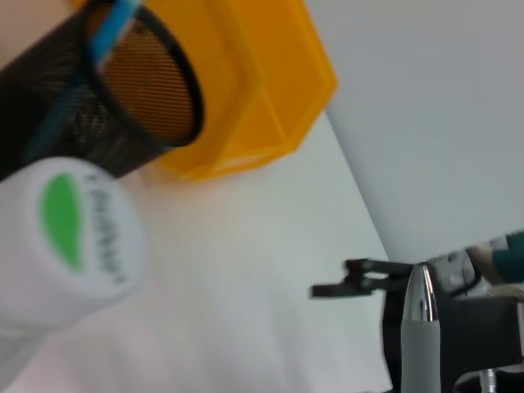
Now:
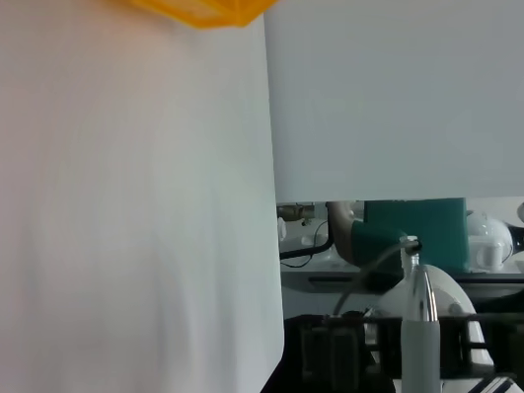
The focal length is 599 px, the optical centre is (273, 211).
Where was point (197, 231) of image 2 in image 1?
[319, 335]
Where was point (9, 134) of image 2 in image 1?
[128, 332]
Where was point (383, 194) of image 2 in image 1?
[497, 229]
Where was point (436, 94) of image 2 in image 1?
[513, 119]
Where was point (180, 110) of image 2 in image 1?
[268, 236]
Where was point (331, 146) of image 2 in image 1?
[428, 201]
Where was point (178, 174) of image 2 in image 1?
[284, 292]
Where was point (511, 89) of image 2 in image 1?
out of view
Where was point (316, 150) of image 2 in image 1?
[415, 209]
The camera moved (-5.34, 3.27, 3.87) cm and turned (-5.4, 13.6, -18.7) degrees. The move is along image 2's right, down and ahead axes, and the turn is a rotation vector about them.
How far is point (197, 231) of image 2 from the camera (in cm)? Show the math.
Same point in image 1: (319, 335)
Lens distortion: small
With the camera's turn undone = (319, 335) rotated by (5.4, -13.6, 18.7) degrees = (145, 264)
Parallax in x = 145 - 197 = -52 px
Pixels from centre = 145 - 273 = -128 px
Depth = (focal length · move right - pixels from centre · move ahead) / parallax = (599 · (-5.34) - (-128) · 3.87) / (-52) = (-3198.66 - (-495.36)) / (-52) = -2703.3 / (-52) = 52.0 cm
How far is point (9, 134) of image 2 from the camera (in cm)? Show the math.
Same point in image 1: (128, 332)
Lens distortion: small
With the camera's turn undone = (128, 332) rotated by (5.4, -13.6, 18.7) degrees = (-56, 202)
Parallax in y = 202 - 134 = 68 px
Pixels from centre = 202 - 211 = -9 px
Depth = (focal length · move down - pixels from centre · move ahead) / parallax = (599 · 3.27 - (-9) · 3.87) / 68 = (1958.73 - (-34.83)) / 68 = 1993.56 / 68 = 29.3 cm
